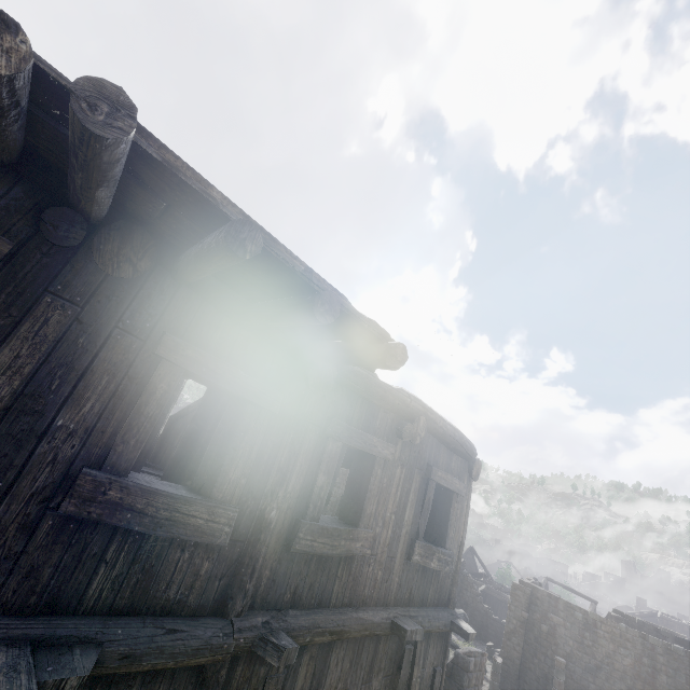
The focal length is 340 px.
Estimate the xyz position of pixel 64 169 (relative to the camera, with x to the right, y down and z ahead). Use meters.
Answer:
(-1.90, -1.19, 2.34)

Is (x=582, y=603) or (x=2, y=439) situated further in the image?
(x=582, y=603)

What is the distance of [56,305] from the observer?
2.39 m

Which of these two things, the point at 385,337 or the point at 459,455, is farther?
the point at 459,455

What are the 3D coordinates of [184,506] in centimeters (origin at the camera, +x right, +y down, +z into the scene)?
(-132, 133, 284)

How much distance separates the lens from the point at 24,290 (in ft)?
7.47

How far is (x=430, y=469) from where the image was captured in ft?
18.1

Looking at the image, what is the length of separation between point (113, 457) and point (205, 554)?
1.22 metres

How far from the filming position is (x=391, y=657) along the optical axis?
4.71 meters

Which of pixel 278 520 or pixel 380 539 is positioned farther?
pixel 380 539

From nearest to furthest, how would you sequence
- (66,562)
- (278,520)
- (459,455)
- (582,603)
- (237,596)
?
(66,562), (237,596), (278,520), (459,455), (582,603)

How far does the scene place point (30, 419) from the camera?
2.26 m

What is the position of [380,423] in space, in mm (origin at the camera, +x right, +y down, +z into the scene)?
(492, 1097, 4840)

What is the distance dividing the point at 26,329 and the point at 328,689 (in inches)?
184

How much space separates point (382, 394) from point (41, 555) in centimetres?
363

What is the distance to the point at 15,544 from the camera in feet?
7.12

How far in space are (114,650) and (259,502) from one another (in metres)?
1.39

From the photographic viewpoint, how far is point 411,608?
509 centimetres

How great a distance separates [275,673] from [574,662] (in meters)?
29.6

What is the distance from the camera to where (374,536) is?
182 inches

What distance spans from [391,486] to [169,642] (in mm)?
3059

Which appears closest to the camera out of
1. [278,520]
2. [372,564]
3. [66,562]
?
[66,562]

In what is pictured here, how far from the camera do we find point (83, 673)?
207 centimetres
